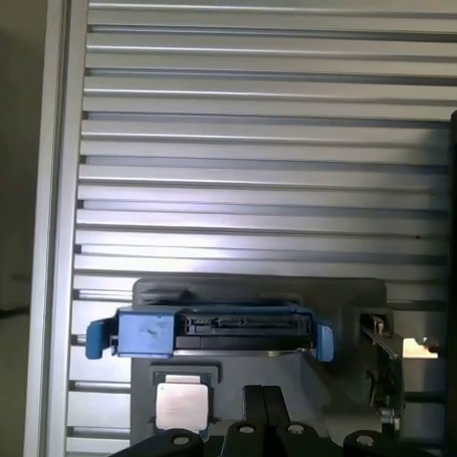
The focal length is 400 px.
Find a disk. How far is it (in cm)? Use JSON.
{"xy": [212, 332], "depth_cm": 18.7}
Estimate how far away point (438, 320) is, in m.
0.331
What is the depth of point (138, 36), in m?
0.343
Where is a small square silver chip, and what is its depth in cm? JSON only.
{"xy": [183, 407], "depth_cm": 31.7}
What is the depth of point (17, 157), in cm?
119.8
